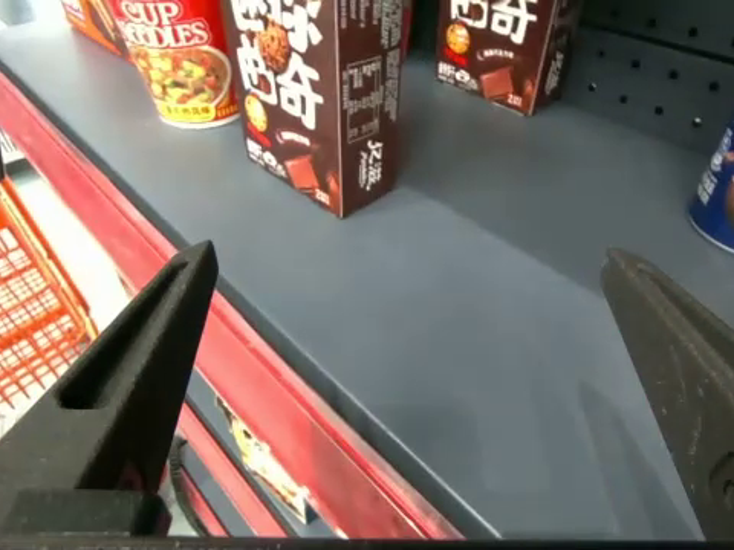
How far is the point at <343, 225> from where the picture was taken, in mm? 240 mm
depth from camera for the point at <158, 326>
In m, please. 0.092 m
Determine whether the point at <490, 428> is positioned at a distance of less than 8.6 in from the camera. yes
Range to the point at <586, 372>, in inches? 7.0 in
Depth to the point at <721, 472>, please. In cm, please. 8.0 cm
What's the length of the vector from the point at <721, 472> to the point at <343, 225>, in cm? 18.3 cm
